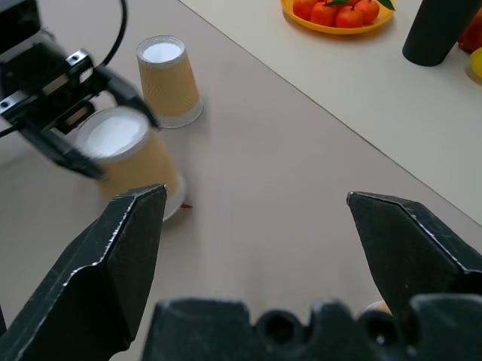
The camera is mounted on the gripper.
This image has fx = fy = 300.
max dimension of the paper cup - 105 millimeters.
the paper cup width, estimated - 60 millimeters.
